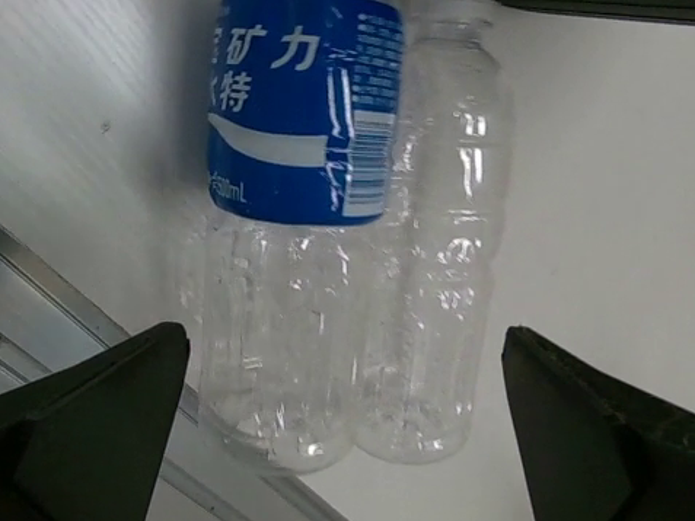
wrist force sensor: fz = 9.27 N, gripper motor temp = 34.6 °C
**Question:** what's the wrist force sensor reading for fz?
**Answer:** 9.27 N

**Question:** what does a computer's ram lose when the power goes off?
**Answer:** the data stored in it

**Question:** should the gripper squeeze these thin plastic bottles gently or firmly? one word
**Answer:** gently

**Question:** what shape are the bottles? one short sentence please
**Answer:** they're roughly cylindrical.

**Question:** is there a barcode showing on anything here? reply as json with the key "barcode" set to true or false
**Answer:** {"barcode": true}

**Question:** closest to cam between the spot at (177, 42) and the bare bottle at (439, 253)?
**Answer:** The spot at (177, 42).

